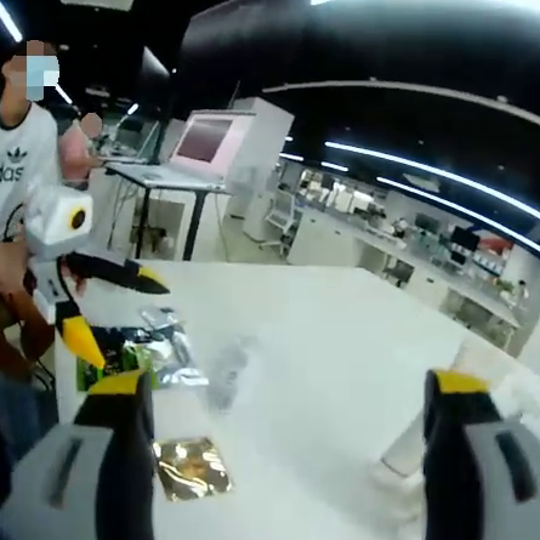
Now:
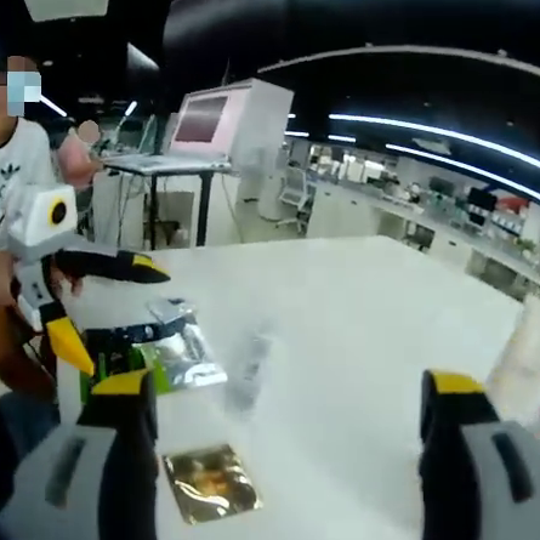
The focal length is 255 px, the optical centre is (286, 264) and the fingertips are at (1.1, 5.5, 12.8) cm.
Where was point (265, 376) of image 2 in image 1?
[243, 384]
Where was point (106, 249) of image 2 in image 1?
[113, 257]
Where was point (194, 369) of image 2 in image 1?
[180, 372]
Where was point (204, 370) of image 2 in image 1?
[189, 373]
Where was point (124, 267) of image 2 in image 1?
[129, 276]
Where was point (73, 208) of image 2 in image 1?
[89, 215]
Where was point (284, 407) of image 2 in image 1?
[257, 411]
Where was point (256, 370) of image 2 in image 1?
[235, 378]
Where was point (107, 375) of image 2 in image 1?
[104, 373]
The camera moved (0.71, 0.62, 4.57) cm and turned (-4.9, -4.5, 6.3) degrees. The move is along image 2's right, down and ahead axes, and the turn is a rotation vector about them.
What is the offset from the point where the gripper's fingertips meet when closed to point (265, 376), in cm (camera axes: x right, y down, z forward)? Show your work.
In image 1: (243, 384)
Lens distortion: too large to triangulate
Depth ≈ 25.9 cm
Right of the camera ≈ -2.2 cm
Down from the camera ≈ 12.2 cm
From the fingertips = (right, down, depth) - fingertips = (-2.2, 12.2, 25.9) - (1.1, 5.5, 12.8) = (-3.3, 6.7, 13.1) cm
Between the fingers? no
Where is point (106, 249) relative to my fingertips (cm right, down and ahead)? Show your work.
In image 1: (113, 257)
Lens distortion: too large to triangulate
Depth ≈ 23.2 cm
Right of the camera ≈ -20.0 cm
Down from the camera ≈ -1.7 cm
From the fingertips = (right, down, depth) - fingertips = (-20.0, -1.7, 23.2) - (1.1, 5.5, 12.8) = (-21.1, -7.2, 10.4) cm
Between the fingers? no
